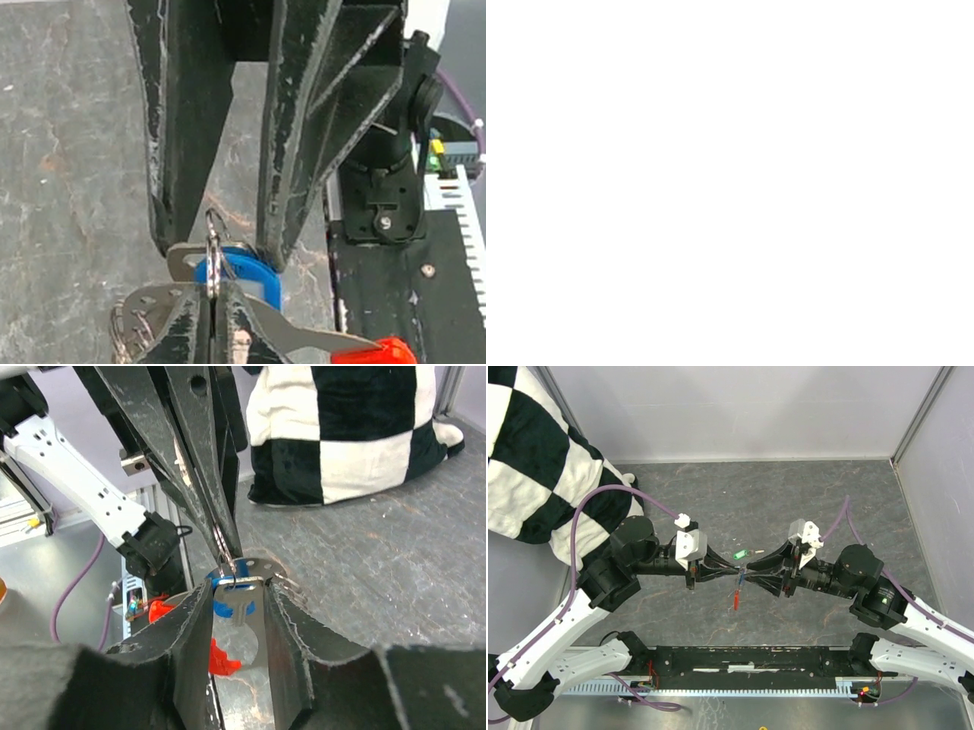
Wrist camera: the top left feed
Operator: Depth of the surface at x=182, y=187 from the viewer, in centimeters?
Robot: 16.3 centimeters
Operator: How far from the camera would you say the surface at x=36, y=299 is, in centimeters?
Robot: 53.0 centimeters
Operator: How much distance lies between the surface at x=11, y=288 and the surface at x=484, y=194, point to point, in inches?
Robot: 16.9 inches
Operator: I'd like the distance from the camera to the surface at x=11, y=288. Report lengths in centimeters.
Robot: 53.8 centimeters
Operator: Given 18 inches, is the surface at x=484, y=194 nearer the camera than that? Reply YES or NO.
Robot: NO
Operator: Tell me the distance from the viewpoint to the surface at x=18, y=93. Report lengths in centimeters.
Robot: 68.2 centimeters
